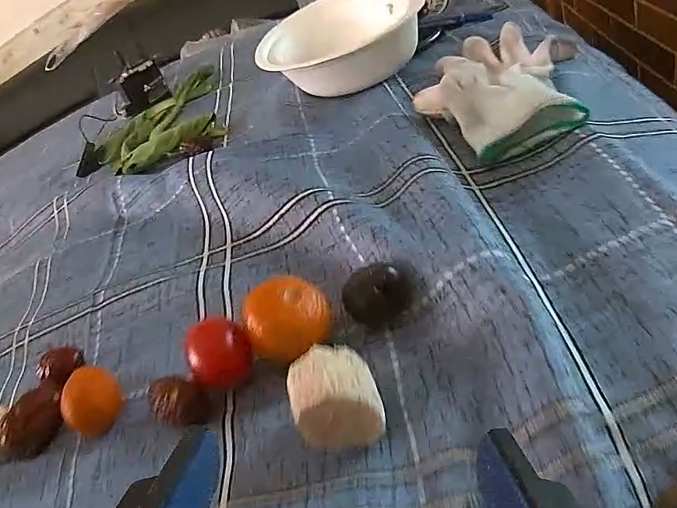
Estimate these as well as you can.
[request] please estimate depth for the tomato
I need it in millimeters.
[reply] Approximately 184 millimeters.
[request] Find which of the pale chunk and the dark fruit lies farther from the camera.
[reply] The dark fruit is the more distant one.
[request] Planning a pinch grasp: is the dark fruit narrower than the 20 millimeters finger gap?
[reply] no
